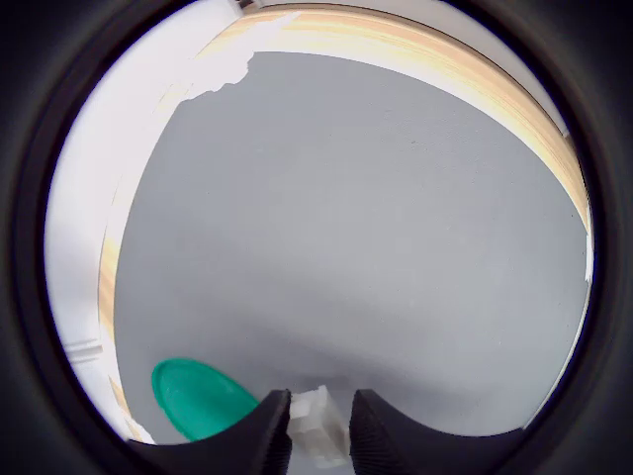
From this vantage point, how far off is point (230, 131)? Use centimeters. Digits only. 12.3
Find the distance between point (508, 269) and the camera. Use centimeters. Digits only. 9.9
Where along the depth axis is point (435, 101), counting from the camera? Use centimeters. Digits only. 10.9
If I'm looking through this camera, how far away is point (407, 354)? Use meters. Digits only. 0.104
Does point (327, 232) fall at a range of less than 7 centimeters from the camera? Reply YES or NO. NO
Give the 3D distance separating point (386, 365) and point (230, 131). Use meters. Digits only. 0.132
